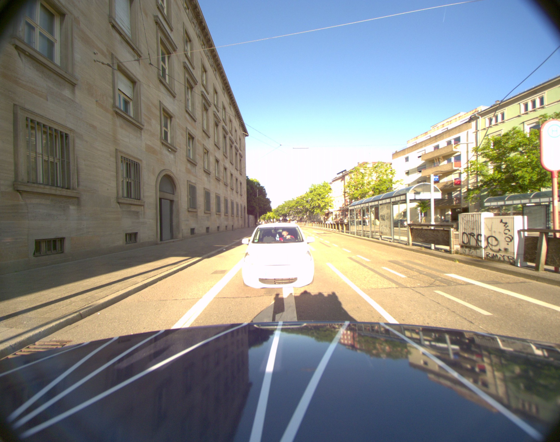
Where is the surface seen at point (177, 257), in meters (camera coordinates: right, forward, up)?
(-4.68, 8.90, -1.55)

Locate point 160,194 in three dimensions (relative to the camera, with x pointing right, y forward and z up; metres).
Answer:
(-7.65, 12.46, 1.79)

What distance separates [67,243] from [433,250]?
13.8 metres

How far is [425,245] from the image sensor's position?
8.42m

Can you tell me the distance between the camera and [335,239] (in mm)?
15379

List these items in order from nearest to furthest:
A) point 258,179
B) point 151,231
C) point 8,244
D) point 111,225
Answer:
point 8,244, point 111,225, point 151,231, point 258,179

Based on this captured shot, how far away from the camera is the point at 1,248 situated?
17.1 ft

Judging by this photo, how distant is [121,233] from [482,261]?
1397 cm

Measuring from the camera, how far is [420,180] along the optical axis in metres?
36.8

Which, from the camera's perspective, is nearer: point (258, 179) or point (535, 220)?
point (535, 220)

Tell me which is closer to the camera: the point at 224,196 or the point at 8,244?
the point at 8,244

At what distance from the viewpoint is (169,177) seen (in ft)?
43.3

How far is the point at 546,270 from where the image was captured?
460cm

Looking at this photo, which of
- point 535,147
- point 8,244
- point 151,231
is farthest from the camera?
point 535,147

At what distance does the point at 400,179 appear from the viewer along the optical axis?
4120 centimetres

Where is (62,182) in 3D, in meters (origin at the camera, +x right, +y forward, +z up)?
(-7.51, 6.74, 1.40)

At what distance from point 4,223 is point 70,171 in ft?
8.04

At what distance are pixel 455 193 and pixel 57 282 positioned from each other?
42.9 metres

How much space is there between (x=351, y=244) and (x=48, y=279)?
12670 mm

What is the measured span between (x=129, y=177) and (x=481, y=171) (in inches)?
1309

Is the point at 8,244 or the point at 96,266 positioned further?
the point at 96,266

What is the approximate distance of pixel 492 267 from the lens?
5745 mm

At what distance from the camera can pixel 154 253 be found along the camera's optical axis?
9.63 m
